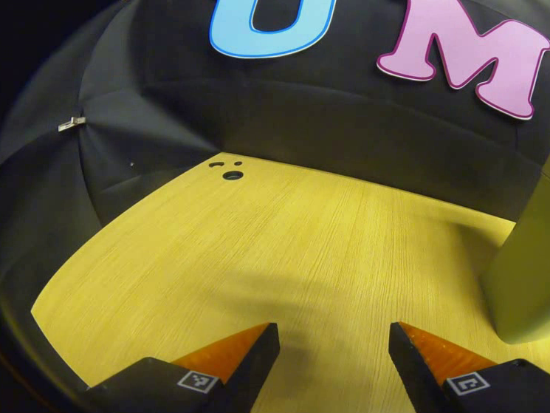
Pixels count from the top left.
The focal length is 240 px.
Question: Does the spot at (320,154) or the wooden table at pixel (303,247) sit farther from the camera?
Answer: spot at (320,154)

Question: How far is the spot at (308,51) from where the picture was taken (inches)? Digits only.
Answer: 15.8

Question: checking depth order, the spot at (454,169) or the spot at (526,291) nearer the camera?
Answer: spot at (526,291)

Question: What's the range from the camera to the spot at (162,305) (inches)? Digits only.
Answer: 11.0

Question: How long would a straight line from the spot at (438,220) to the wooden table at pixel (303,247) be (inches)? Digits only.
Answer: 13.8

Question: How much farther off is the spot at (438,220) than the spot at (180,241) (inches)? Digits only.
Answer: 2.6

